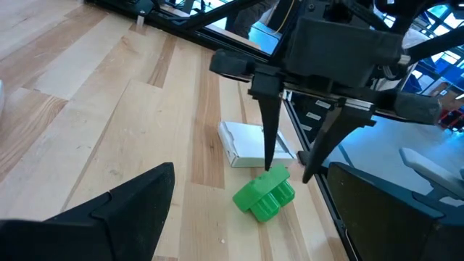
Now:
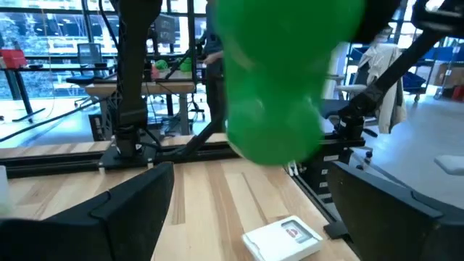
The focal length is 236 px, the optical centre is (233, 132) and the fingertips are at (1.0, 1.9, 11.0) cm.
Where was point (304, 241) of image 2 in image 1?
[279, 152]
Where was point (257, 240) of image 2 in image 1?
[233, 131]
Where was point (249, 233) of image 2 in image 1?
[228, 123]
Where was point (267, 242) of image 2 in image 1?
[243, 137]
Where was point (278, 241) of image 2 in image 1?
[255, 141]
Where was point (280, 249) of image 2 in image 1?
[255, 148]
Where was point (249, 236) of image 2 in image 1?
[228, 125]
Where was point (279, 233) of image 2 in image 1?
[257, 135]
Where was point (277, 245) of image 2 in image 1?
[252, 144]
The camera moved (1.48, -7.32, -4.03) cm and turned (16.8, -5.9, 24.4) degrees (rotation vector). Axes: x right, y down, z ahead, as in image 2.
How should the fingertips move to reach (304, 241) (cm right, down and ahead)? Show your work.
In image 1: (279, 152)
Lens distortion: small
Corrected for the turn = (279, 152) rotated by (-16.8, 5.9, -24.4) degrees = (328, 196)
Parallax in y = 196 - 241 = -45 px
Pixels from centre = 196 - 132 = 64 px
Depth = (focal length * move down - pixels from centre * move ahead) / parallax = (236 * (-7.32) - 64 * (-4.03)) / (-45) = (-1727.52 - (-257.92)) / (-45) = -1469.6 / (-45) = 32.7 cm
Right of the camera ~ 9.9 cm
Down from the camera ~ 15.3 cm
Offset = (right, down, depth) - fingertips = (9.9, 15.3, 32.7) - (1.0, 1.9, 11.0) = (8.9, 13.4, 21.7) cm
Would closing now pinch that exact spot? no
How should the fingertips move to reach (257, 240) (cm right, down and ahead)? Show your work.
In image 1: (233, 131)
Lens distortion: small
Corrected for the turn = (233, 131) rotated by (-16.8, 5.9, -24.4) degrees = (272, 195)
Parallax in y = 195 - 240 = -45 px
Pixels from centre = 195 - 132 = 63 px
Depth = (focal length * move down - pixels from centre * move ahead) / parallax = (236 * (-7.32) - 63 * (-4.03)) / (-45) = (-1727.52 - (-253.89)) / (-45) = -1473.63 / (-45) = 32.7 cm
Right of the camera = (x - centre x) * depth / focal length = (257 - 233) * 32.7 / 236 = 3.3 cm
Down from the camera = (y - centre y) * depth / focal length = (240 - 132) * 32.7 / 236 = 15.0 cm
Offset = (right, down, depth) - fingertips = (3.3, 15.0, 32.7) - (1.0, 1.9, 11.0) = (2.3, 13.1, 21.7) cm
Would closing now pinch that exact spot? no
